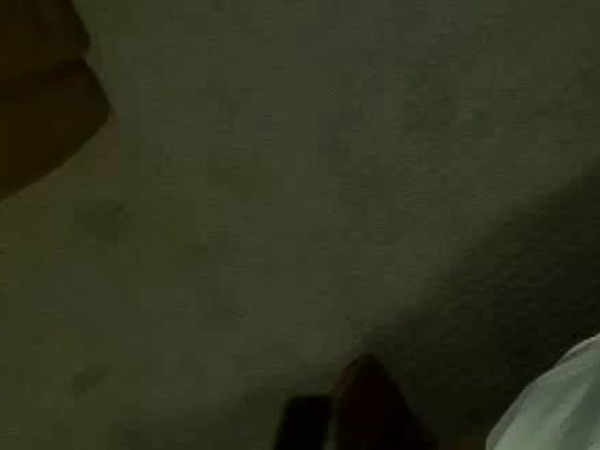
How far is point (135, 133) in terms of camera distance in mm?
1448

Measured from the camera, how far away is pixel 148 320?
1536 mm

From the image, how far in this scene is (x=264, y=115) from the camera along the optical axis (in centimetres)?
136.8

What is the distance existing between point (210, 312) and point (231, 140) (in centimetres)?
26.2

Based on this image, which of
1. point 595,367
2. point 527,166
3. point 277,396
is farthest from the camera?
point 277,396

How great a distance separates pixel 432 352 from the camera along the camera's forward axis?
137.9cm

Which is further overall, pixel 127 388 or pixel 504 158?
pixel 127 388

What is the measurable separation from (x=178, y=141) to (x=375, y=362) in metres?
0.41

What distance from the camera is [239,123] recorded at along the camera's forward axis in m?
1.39

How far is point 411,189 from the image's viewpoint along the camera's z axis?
4.333 feet

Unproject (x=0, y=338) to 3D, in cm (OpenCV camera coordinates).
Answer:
(-46.6, 18.2, 164.4)

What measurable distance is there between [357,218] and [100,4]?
0.44 meters

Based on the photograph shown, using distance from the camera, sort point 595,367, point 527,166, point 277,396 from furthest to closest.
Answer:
point 277,396, point 527,166, point 595,367

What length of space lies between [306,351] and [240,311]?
0.367 feet

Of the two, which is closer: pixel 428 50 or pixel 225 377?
pixel 428 50

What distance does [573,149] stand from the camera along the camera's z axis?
1.23 metres

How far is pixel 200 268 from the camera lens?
58.07 inches

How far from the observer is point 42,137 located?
1335 mm

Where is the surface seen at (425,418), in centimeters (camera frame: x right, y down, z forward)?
(17.9, 27.7, 141.7)

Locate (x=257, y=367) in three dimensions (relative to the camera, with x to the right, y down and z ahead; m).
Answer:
(-0.061, 0.211, 1.492)

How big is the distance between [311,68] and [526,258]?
36.8 cm

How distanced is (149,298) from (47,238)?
17.7 centimetres
